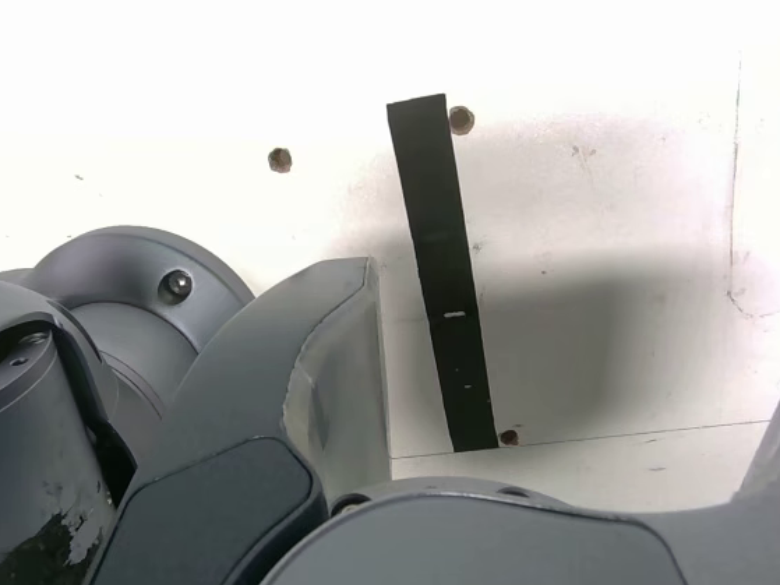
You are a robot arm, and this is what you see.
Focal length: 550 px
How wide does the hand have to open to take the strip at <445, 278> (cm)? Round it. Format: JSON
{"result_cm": 2}
